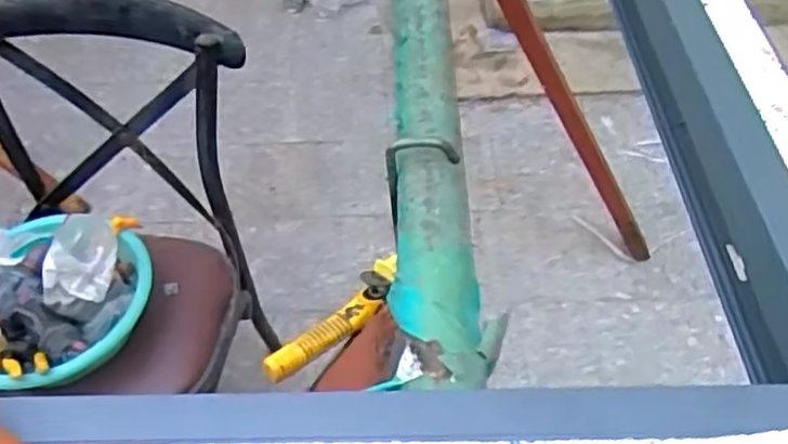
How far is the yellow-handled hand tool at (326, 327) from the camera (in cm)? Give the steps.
Opposite edges: (269, 379), (396, 266)
Actual size parallel to the image plane ≈ 14.7 cm
Apparent size = √((396 - 269)² + (379 - 266)²) = 170 px
Focal length ≈ 720 px
Distance from the camera = focal length × actual size / apparent size = 720 × 14.7 / 170 = 62.3 cm
